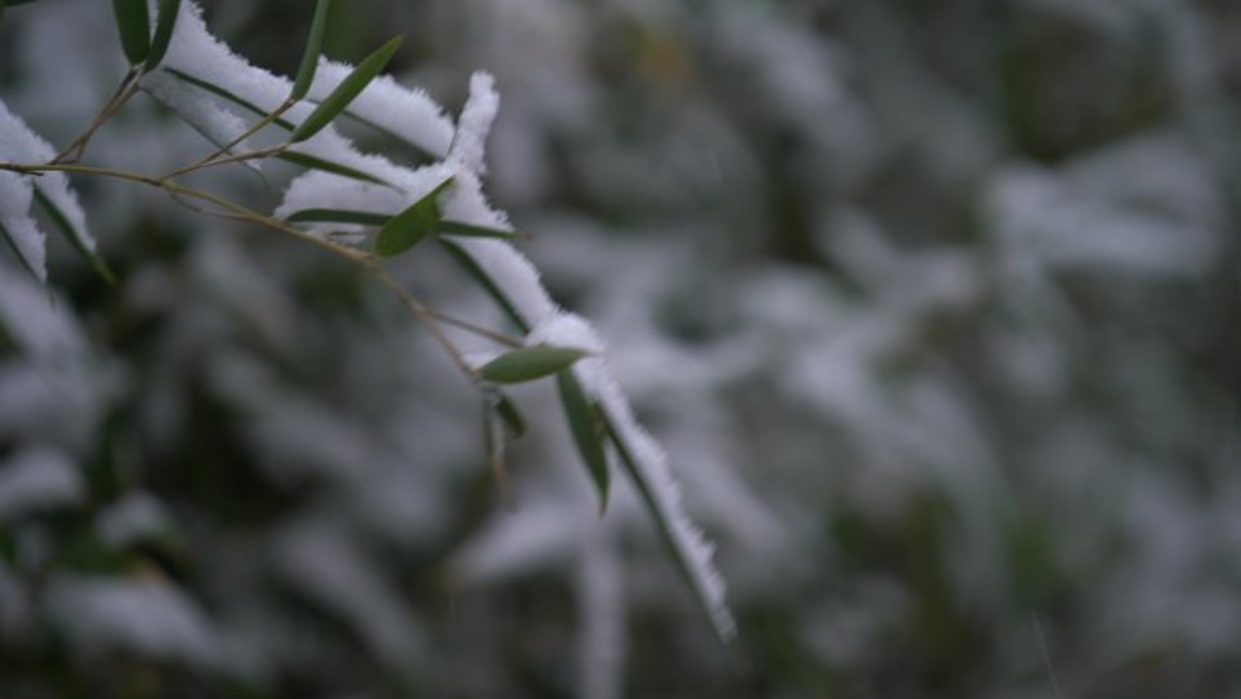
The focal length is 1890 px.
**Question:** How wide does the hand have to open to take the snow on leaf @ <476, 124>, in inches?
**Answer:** around 0.3 inches

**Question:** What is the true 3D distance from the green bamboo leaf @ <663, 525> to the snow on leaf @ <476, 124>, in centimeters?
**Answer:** around 9.7 centimeters

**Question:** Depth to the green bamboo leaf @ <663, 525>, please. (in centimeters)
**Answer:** around 41.4 centimeters

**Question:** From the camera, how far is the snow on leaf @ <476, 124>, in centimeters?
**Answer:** around 39.0 centimeters

